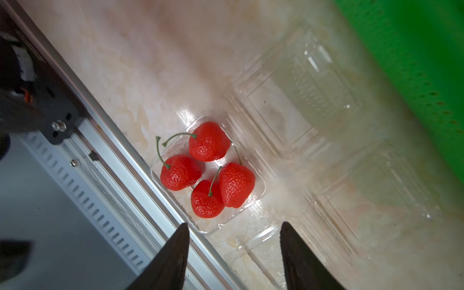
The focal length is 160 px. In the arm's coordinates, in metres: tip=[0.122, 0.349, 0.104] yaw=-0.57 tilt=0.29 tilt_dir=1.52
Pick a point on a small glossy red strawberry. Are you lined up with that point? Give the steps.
Small glossy red strawberry: at (237, 178)
Spot straight below the gripper: (242, 183)
Offset right in the picture: about -0.004 m
Offset up in the picture: about 0.003 m
Picture right, in the arm's axes = (cos(yaw), sin(yaw)) = (cos(-0.57), sin(-0.57)) = (0.842, -0.540)
Picture up, in the arm's axes = (-sin(yaw), cos(yaw)) = (0.540, 0.842)
Move = offset right * picture right + offset up * picture up = -0.004 * (0.842, -0.540) + 0.003 * (0.540, 0.842) = (-0.002, 0.005) m
Goal = tip + move = (0.122, 0.349) + (-0.002, 0.005) = (0.120, 0.354) m
Length of the move = sqrt((-0.002)^2 + 0.005^2) = 0.005 m
Lined up (within 0.02 m)? 0.005 < 0.02, so yes
